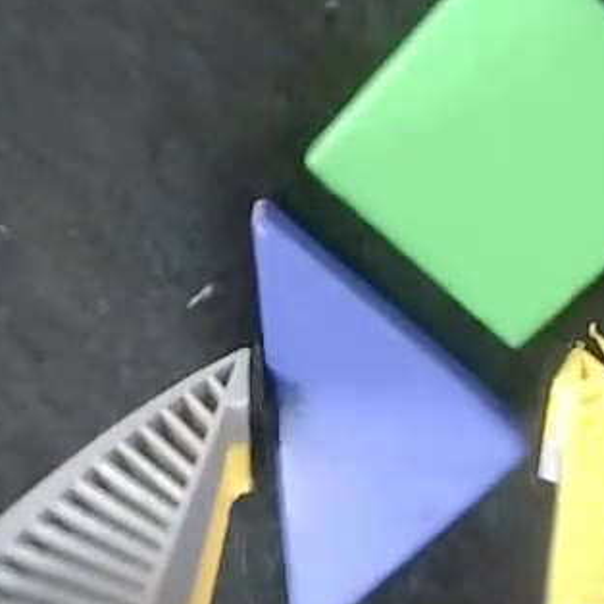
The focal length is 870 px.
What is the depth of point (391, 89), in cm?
9.7
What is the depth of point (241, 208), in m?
0.111
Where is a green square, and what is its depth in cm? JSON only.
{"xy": [522, 131], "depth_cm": 9.7}
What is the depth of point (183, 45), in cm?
10.5
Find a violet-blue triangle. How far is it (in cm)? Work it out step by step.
Position in the image: (362, 431)
Edges: (280, 424), (494, 402)
Size in the image = sqrt((494 - 280)^2 + (424 - 402)^2) = 215 px
Real size: about 2.7 cm
Depth = focal length * real size / size in the image = 870 * 2.7 / 215 = 10.9 cm
